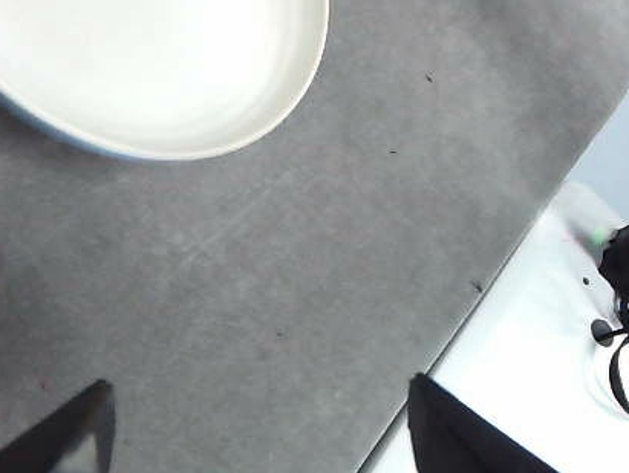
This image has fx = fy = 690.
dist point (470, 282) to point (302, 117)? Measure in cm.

15.5

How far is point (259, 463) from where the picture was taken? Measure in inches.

13.9

